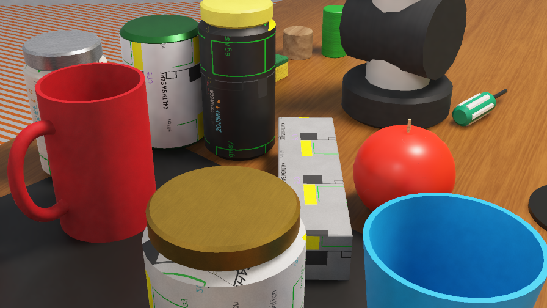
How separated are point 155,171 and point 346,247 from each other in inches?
8.37

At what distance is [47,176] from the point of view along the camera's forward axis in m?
0.56

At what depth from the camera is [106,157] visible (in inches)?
17.30

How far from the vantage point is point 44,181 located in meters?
0.55

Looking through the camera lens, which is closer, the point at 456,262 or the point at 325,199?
the point at 456,262

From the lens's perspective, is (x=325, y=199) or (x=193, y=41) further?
(x=193, y=41)

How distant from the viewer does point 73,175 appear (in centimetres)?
44.5

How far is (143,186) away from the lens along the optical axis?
18.53 inches

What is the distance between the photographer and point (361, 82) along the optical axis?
25.78 inches

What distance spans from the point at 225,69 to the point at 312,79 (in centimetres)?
23.8

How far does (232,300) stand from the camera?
1.020 ft

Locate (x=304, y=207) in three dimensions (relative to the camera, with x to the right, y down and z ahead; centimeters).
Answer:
(2.1, 3.7, 44.5)

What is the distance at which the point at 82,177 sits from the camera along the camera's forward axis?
17.49 inches

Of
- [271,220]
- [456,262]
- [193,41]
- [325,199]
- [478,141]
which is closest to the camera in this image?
[271,220]

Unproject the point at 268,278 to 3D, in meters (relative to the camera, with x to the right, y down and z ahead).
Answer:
(-0.002, 0.061, 0.313)

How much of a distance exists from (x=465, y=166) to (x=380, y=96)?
0.11 meters

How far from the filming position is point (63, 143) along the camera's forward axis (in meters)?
0.43

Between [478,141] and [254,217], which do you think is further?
[478,141]

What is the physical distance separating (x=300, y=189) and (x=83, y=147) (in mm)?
155

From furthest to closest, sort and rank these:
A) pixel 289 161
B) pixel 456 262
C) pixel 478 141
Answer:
pixel 478 141 > pixel 289 161 > pixel 456 262

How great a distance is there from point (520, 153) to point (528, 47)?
12.38 inches

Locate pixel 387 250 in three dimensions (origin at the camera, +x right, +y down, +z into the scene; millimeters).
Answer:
(60, 50, 332)

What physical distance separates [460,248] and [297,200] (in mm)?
90
